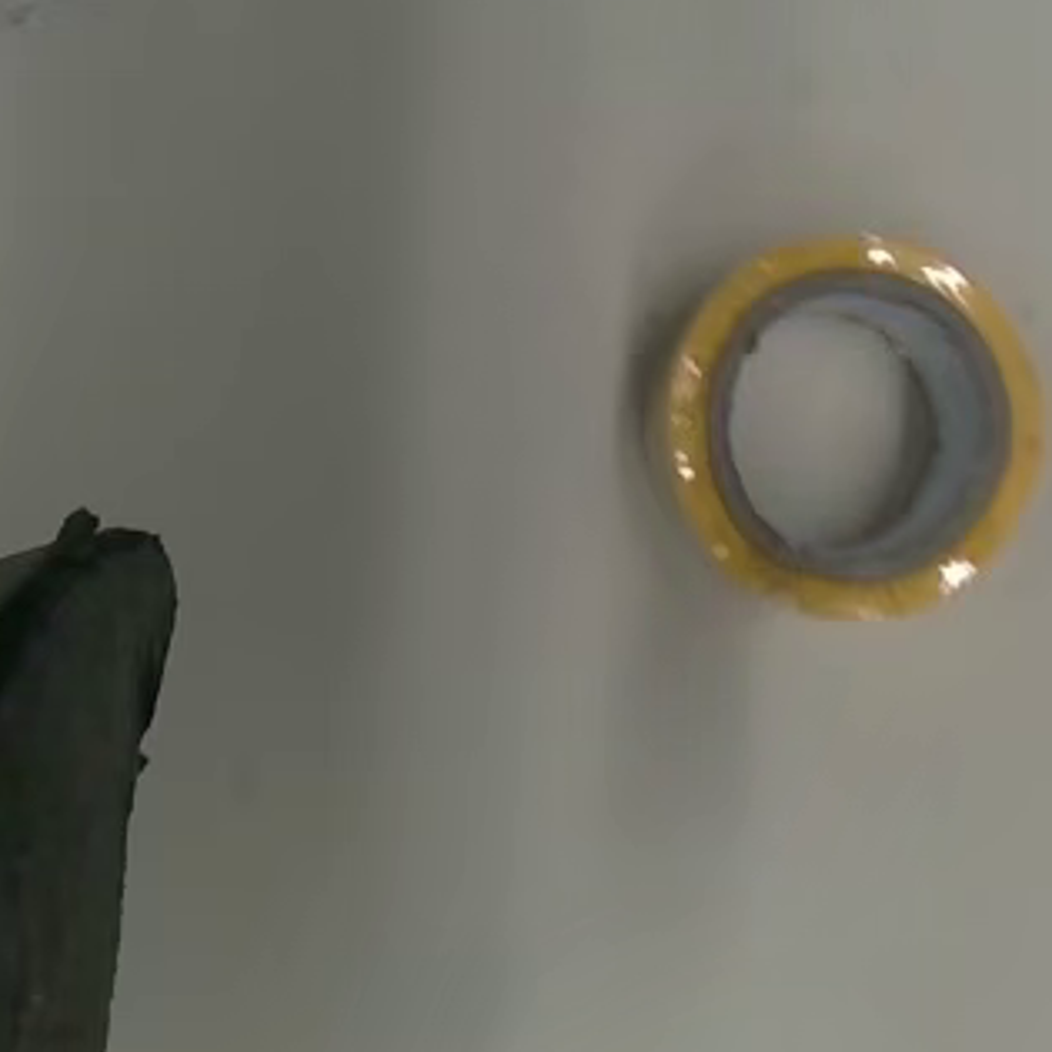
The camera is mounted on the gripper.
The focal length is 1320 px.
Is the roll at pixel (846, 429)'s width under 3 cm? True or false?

false

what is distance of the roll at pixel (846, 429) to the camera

approx. 158 mm

